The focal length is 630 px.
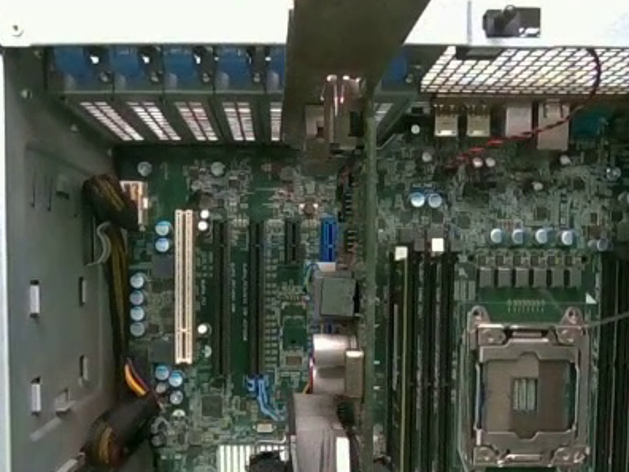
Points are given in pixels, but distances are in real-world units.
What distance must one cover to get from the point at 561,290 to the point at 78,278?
267mm

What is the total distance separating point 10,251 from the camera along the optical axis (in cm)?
21.6

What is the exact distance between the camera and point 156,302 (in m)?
0.35

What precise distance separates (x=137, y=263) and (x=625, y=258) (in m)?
0.28

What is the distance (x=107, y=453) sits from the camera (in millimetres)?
282

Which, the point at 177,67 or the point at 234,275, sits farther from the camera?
the point at 234,275

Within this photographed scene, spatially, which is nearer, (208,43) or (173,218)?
(208,43)

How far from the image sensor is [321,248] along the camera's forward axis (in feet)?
1.17

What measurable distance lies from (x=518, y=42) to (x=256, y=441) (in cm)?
24.7

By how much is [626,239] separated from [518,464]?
14.5 centimetres

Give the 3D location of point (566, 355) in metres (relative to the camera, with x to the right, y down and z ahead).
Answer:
(0.146, 0.069, 0.363)

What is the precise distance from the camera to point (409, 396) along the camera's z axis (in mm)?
357

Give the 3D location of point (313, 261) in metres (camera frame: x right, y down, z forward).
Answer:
(-0.001, 0.015, 0.361)

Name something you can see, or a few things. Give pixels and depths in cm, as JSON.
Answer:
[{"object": "motherboard", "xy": [524, 226], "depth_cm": 37.0}, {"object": "CPU socket", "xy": [528, 393], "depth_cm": 36.3}]

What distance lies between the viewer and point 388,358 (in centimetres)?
36.0

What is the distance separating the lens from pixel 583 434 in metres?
0.36

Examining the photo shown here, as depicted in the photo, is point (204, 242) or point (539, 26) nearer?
point (539, 26)

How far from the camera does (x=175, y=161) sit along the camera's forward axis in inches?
14.17
